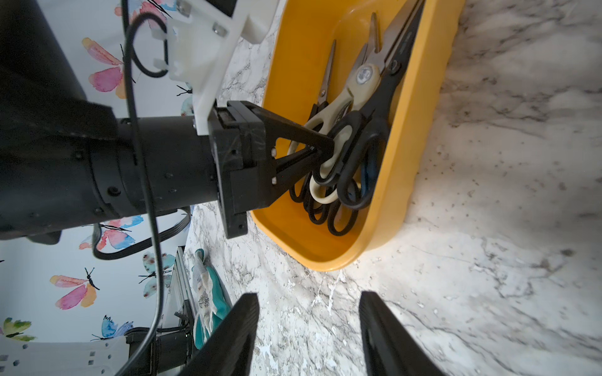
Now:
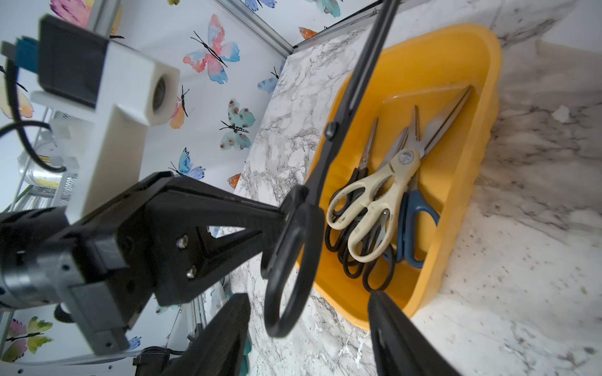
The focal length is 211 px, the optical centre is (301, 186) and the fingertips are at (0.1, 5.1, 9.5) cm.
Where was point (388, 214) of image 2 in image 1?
[348, 146]
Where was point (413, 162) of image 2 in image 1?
[371, 79]
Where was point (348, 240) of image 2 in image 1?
[310, 184]
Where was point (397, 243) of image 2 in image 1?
[360, 177]
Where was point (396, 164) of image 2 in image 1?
[354, 85]
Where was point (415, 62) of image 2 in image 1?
out of view
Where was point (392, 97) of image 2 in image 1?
[349, 13]
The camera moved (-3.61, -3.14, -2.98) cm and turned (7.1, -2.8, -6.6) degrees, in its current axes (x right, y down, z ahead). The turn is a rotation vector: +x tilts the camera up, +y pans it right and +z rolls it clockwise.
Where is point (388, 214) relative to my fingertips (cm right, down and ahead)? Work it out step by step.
In image 1: (348, 146)
Lens distortion: small, but non-square pixels can throw off triangulation
Estimated depth ≈ 22.3 cm
Right of the camera ≈ 9.1 cm
Down from the camera ≈ 2.7 cm
Offset = (right, down, depth) − fingertips = (9.1, 2.7, 22.3) − (0.1, 5.1, 9.5) = (9.0, -2.4, 12.8) cm
Would the fingertips close on that exact spot? no
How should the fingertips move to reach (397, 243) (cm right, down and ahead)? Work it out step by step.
In image 1: (360, 177)
Lens distortion: small, but non-square pixels can throw off triangulation
Estimated depth ≈ 21.2 cm
Right of the camera ≈ 9.6 cm
Down from the camera ≈ 5.3 cm
Offset = (right, down, depth) − fingertips = (9.6, 5.3, 21.2) − (0.1, 5.1, 9.5) = (9.5, 0.2, 11.7) cm
Would the fingertips close on that exact spot? no
